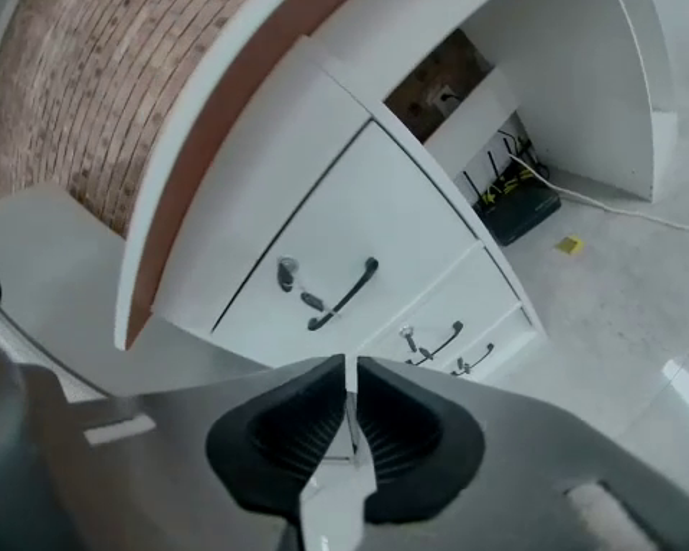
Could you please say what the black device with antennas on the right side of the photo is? A Wi-Fi router
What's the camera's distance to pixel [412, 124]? Its depth is about 56.3 cm.
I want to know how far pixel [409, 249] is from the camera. Approximately 21.9 cm.
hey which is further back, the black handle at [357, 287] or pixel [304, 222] It would be the black handle at [357, 287].
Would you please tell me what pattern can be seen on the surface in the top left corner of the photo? It has a brick-like pattern of reddish-brown and tan pieces in rows.
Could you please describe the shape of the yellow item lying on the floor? It is small, flat and roughly square.
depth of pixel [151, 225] Close to 11.8 cm.
